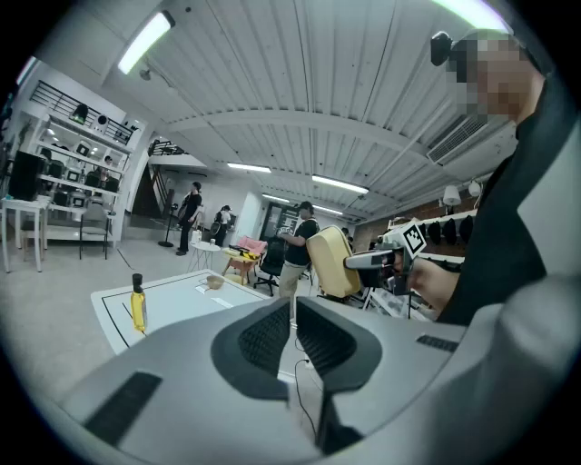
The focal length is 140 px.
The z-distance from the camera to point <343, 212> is 4.85 m.
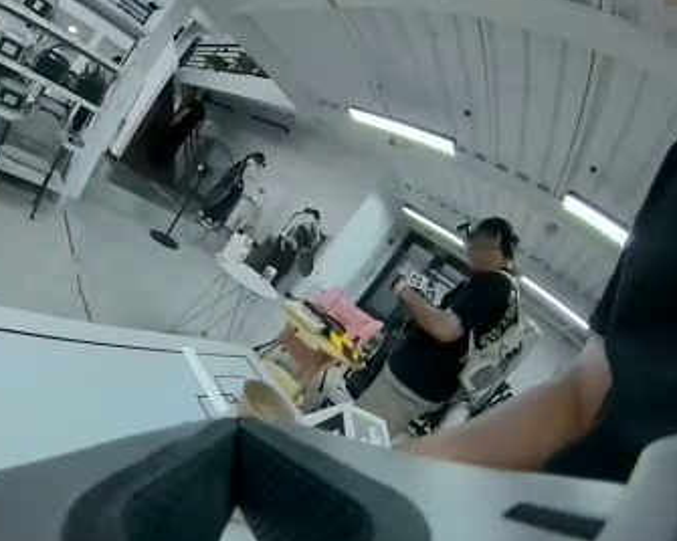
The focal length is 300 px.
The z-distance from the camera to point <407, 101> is 3.21 m.
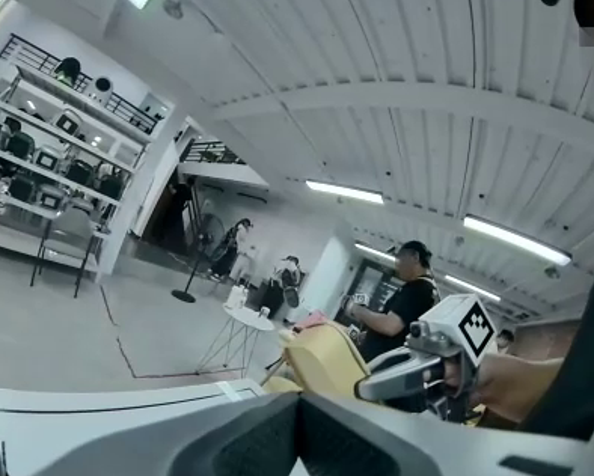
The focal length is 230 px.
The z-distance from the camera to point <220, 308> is 3.63 m.
